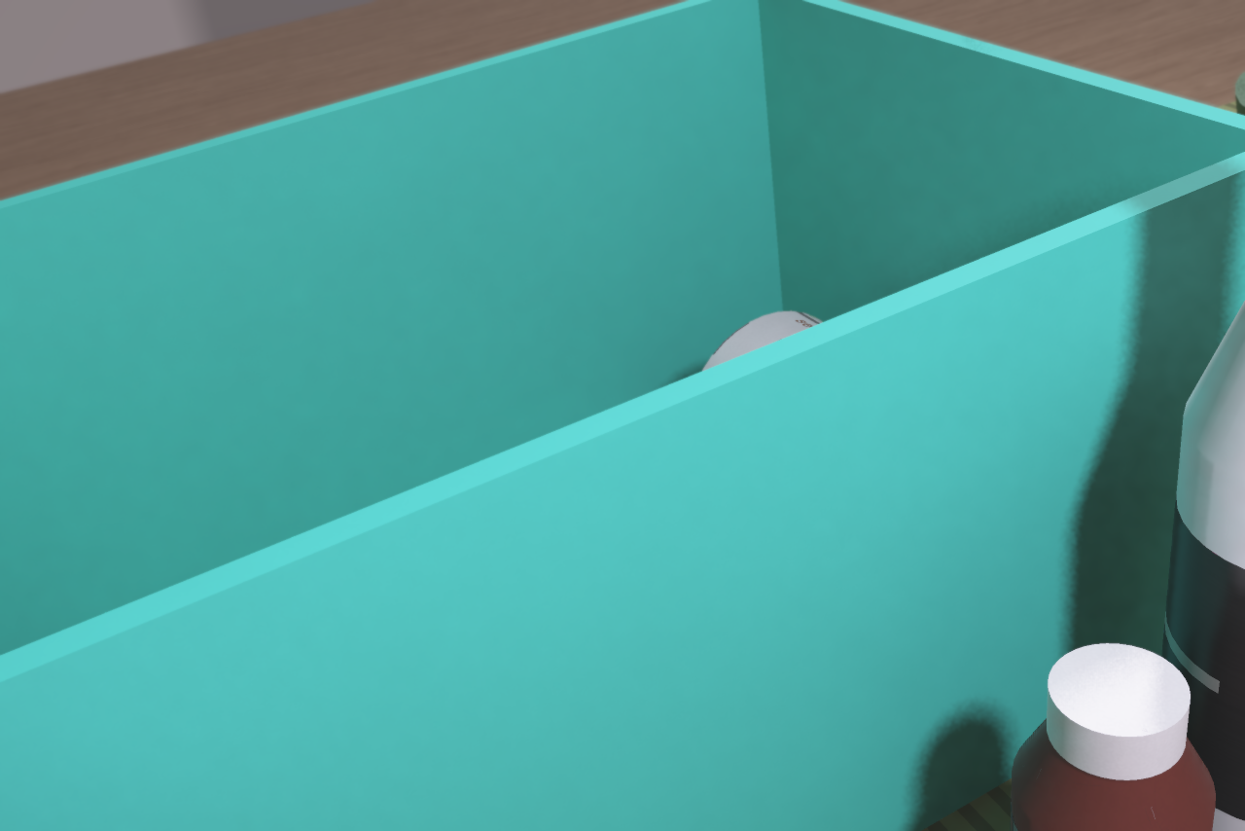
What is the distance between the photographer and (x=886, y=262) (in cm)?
55.4

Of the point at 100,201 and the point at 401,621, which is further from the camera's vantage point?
the point at 100,201

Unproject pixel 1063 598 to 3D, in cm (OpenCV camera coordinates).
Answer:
(12.4, 5.1, 39.8)

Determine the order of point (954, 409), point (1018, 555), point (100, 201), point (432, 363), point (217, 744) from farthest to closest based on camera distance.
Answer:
point (432, 363)
point (100, 201)
point (1018, 555)
point (954, 409)
point (217, 744)

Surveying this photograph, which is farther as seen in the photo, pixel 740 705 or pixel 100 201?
pixel 100 201

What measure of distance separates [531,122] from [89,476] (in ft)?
0.68

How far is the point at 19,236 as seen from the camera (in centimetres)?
46.4

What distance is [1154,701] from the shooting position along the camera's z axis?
0.31 meters

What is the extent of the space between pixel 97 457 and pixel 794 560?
0.29 metres

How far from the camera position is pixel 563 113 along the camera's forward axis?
54.5cm

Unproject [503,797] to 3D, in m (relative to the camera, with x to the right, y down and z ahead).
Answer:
(-0.027, 0.086, 0.321)

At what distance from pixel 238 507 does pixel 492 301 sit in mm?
126

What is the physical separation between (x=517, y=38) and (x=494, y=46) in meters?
0.08

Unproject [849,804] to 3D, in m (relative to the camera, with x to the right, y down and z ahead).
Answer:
(0.062, 0.106, 0.387)

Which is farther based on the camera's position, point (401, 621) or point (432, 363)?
point (432, 363)

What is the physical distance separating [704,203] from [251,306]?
0.19m

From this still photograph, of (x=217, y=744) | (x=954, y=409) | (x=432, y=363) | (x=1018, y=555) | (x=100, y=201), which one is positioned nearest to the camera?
(x=217, y=744)

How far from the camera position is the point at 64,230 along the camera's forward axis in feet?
1.54

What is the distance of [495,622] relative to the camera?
299 millimetres

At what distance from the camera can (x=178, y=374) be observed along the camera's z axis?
0.51m

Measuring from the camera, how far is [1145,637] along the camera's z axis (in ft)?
1.40

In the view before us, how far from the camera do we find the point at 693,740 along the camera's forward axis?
1.134 feet

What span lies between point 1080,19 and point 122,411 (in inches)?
140.51
